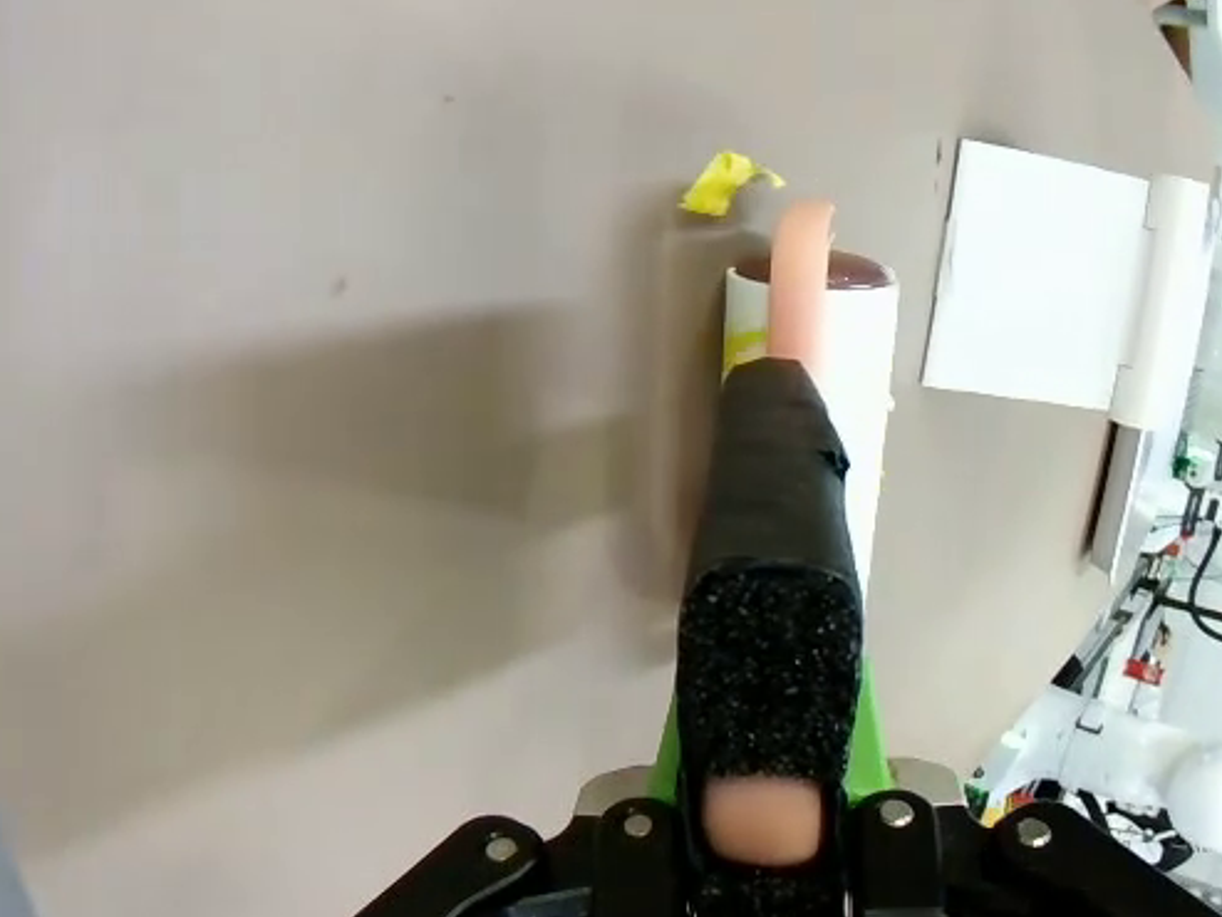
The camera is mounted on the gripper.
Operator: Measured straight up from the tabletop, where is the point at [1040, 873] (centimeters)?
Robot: 13.6
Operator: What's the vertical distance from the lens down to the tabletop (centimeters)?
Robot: 14.6
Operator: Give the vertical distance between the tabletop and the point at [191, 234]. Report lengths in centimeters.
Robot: 0.0
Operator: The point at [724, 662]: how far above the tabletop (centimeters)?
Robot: 9.9
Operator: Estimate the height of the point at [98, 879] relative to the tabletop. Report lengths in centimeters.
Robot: 0.0
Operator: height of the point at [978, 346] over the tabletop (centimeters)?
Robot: 1.9
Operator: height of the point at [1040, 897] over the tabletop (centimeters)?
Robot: 13.8
